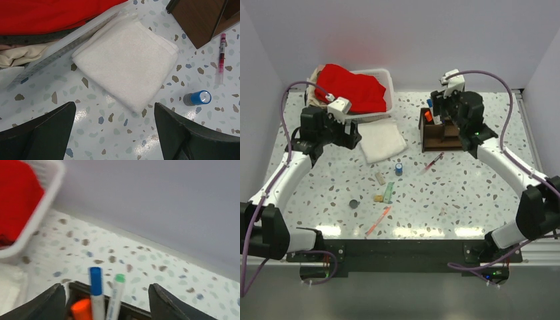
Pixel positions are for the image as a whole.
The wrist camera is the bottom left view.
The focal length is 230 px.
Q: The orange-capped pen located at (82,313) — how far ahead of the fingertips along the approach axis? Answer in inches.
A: 1.9
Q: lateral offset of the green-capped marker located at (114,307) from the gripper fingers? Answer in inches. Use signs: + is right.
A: +0.3
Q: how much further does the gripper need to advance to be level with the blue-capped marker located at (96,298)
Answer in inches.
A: 2.2
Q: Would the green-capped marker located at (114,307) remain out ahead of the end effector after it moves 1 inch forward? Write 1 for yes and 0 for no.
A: 1
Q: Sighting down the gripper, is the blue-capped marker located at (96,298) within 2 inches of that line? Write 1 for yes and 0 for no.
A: 0
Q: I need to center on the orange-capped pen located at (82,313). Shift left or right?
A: left
